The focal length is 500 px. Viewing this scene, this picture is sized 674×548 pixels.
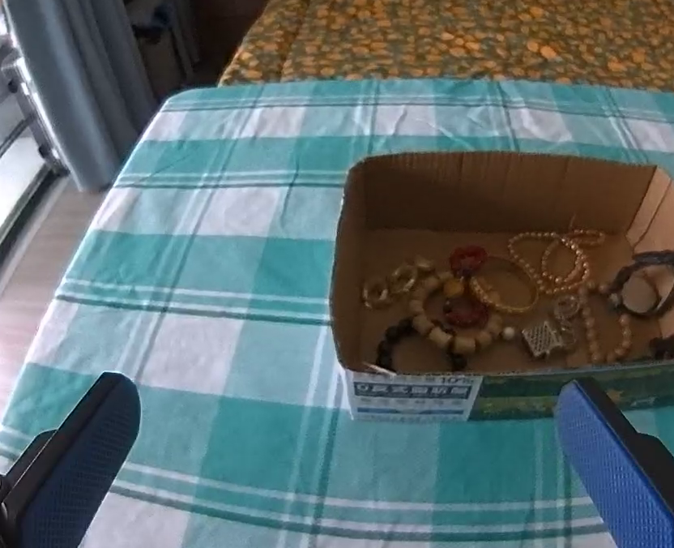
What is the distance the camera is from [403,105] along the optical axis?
61.4 centimetres

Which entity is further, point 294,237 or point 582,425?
point 294,237

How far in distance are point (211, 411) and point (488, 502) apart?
212 millimetres

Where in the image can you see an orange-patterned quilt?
(513, 1)

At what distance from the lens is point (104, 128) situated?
1618 millimetres

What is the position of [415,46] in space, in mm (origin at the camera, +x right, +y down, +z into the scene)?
(223, -641, 1309)

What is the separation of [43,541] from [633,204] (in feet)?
1.59

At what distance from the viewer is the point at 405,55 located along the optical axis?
1278 millimetres

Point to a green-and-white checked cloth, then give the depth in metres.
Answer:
(270, 520), 0.310 metres

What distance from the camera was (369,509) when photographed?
31.2 centimetres

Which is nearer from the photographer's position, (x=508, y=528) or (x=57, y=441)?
(x=57, y=441)

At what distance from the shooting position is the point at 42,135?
5.413 ft

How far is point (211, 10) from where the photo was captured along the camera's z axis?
200.9cm

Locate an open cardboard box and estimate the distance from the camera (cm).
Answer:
[521, 179], 40.5 cm

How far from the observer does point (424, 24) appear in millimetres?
1406

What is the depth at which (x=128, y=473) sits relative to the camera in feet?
1.10

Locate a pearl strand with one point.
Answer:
[561,256]

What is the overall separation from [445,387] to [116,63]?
1767mm

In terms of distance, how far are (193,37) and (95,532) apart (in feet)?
7.22

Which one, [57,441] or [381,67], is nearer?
[57,441]

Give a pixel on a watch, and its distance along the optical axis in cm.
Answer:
(646,288), 38.0 cm

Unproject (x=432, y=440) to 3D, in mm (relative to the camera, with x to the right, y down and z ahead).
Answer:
(67, 119, 340)
